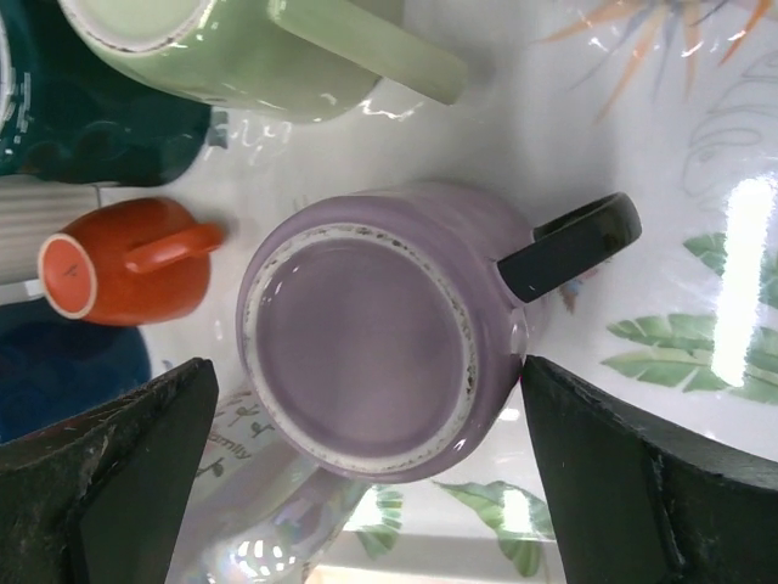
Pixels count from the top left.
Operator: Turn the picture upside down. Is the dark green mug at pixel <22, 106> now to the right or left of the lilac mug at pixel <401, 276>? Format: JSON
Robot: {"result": "right"}
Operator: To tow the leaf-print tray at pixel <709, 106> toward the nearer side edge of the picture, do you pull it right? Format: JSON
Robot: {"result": "yes"}
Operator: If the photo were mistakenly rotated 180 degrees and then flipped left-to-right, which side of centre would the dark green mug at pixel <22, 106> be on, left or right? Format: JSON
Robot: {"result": "left"}
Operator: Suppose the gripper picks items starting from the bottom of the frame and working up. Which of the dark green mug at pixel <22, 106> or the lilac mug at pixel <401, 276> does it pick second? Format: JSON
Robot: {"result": "the dark green mug"}
